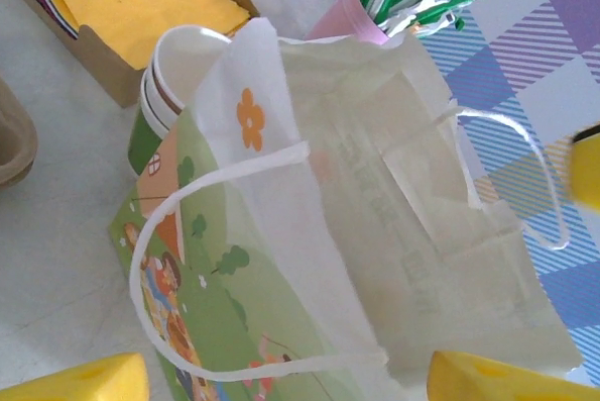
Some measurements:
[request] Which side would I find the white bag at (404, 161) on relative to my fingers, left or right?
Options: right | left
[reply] right
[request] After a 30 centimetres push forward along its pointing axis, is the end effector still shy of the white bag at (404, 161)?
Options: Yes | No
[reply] No
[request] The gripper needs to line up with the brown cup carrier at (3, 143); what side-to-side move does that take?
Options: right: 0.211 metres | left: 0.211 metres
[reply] left: 0.211 metres
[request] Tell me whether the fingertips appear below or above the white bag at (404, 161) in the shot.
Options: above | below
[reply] below
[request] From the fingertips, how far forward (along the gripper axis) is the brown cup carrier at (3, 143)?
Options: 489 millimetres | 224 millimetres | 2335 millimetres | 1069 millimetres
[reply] 224 millimetres
